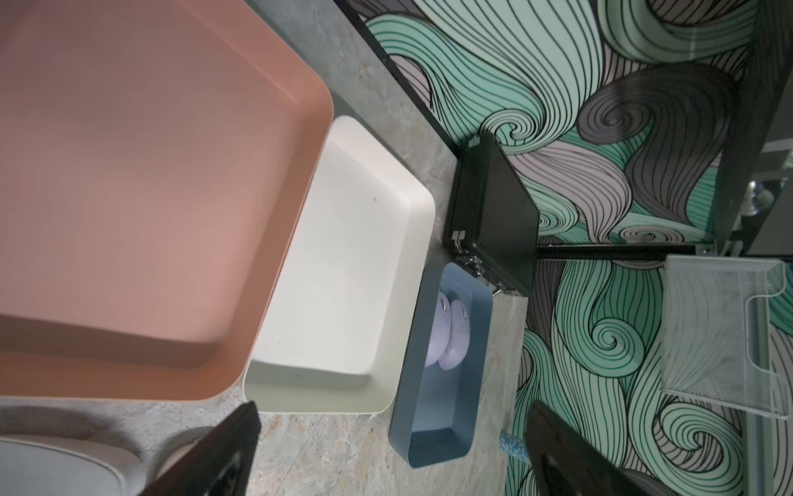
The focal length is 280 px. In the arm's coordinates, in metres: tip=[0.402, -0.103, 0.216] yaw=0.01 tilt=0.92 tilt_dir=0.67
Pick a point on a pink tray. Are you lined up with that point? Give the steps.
Pink tray: at (166, 116)
Where the gripper would land if lowered vertically: (220, 325)
Offset right in the image ≈ -0.039 m
Offset up in the image ≈ 0.153 m
Image right, in the arm's axes = (cos(yaw), sin(yaw)) = (cos(0.01), sin(0.01)) = (1.000, 0.010)
Image up, in the arm's axes = (-sin(yaw), cos(yaw)) = (-0.010, 1.000)
Move = offset right × image right + offset up × image up = -0.039 × (1.000, 0.010) + 0.153 × (-0.010, 1.000) = (-0.041, 0.153) m
Goal = tip + move = (0.402, -0.103) + (-0.041, 0.153) = (0.361, 0.050) m
Length of the move = √((-0.041)² + 0.153²) = 0.158 m
Lined up (within 0.02 m)? 0.158 ≥ 0.02, so no
